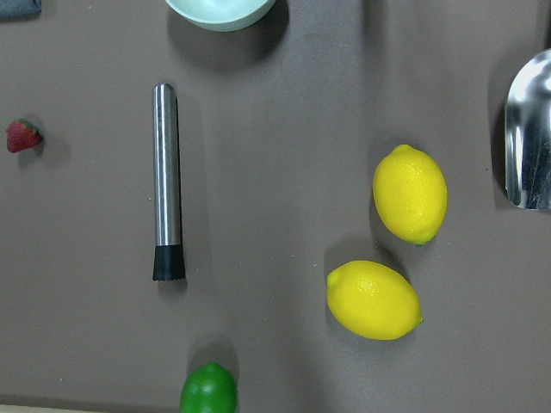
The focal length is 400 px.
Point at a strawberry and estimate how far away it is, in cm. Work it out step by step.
Location: (22, 136)
Edges: (19, 118), (26, 149)
Size in the image = sqrt((26 - 19)**2 + (149 - 118)**2) = 32 px
Physical size ~ 3.2 cm
Depth = focal length * physical size / size in the image = 400 * 3.2 / 32 = 40.0 cm
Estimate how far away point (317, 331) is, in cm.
40.2
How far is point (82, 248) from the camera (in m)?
0.434
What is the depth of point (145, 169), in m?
0.433
